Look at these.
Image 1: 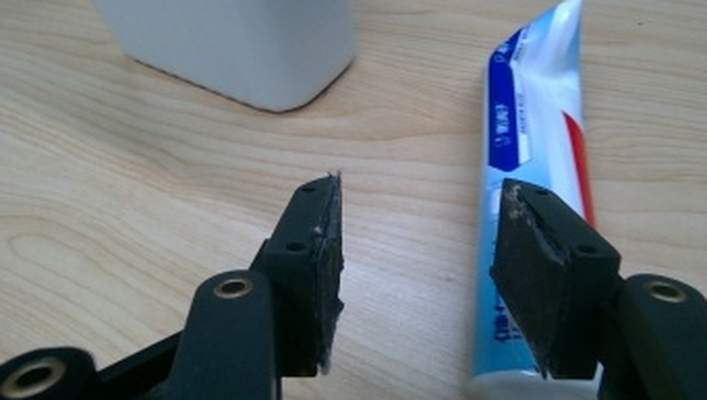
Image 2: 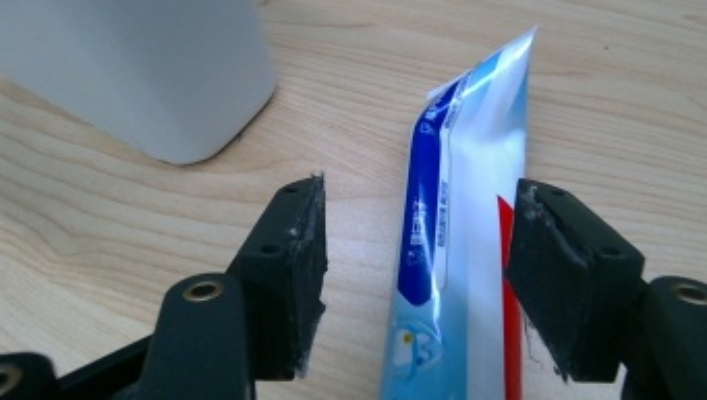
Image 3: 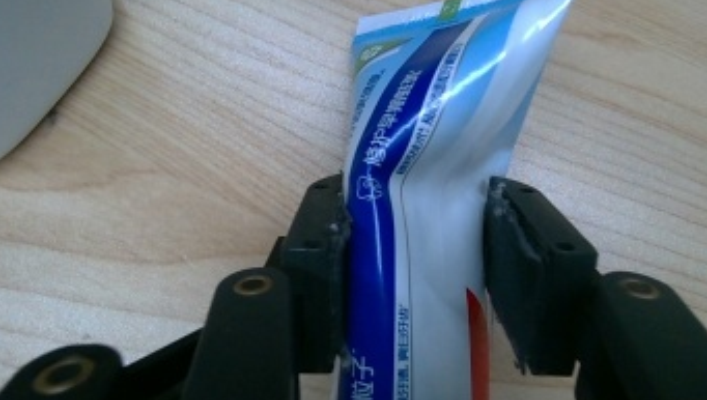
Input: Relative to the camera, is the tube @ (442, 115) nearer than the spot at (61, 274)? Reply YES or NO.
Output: YES.
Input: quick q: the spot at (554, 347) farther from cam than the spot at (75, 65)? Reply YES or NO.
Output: NO.
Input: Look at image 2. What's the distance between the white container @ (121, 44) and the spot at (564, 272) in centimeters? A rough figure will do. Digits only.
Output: 14
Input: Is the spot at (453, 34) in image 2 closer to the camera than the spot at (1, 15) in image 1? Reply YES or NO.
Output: YES.
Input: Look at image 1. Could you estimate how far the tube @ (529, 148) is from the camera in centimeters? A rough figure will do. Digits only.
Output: 15
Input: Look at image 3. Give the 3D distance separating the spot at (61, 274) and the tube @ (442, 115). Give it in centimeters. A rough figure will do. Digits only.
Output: 10
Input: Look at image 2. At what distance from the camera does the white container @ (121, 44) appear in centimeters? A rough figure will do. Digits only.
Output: 14
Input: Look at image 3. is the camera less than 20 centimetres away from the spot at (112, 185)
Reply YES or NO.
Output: YES.
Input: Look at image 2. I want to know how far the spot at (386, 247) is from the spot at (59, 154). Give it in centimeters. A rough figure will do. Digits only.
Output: 16
